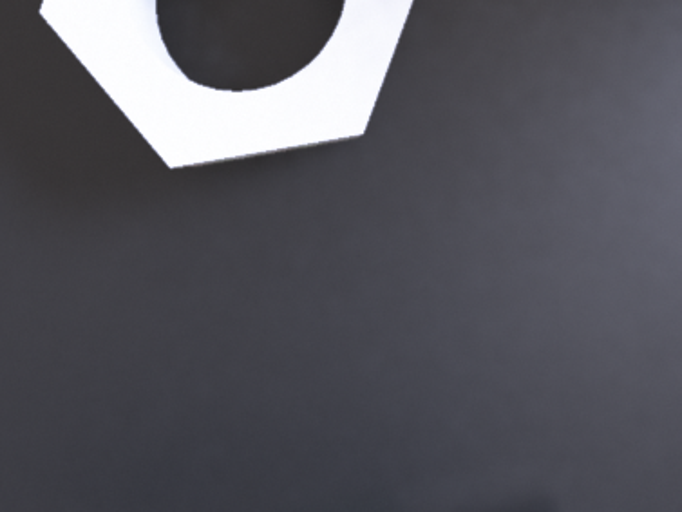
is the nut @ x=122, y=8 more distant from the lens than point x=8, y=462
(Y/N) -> N
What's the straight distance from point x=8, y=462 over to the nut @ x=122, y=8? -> Roughly 6.6 cm.
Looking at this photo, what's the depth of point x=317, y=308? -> I'd estimate 13.3 cm.
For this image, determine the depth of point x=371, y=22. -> The depth is 10.9 cm.
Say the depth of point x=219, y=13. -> Roughly 12.9 cm from the viewpoint.
